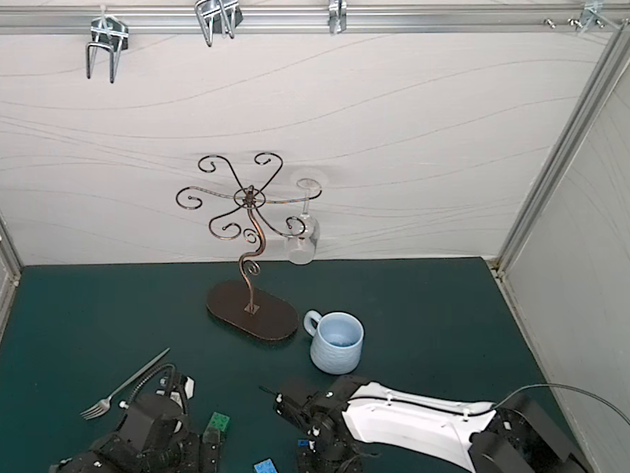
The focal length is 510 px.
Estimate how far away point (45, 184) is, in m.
1.091
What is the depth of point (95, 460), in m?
0.618
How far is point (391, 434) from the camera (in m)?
0.608
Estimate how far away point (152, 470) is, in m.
0.673
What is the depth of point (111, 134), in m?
1.010
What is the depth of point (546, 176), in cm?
106.6
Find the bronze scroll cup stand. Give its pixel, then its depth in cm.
(243, 310), 113.0 cm
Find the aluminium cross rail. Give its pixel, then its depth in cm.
(193, 17), 68.5 cm
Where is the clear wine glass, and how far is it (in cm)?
(299, 237), 100.5 cm
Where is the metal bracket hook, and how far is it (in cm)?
(593, 13), 78.5 cm
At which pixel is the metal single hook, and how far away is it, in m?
(337, 18), 0.794 m
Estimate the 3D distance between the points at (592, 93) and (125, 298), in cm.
99.2
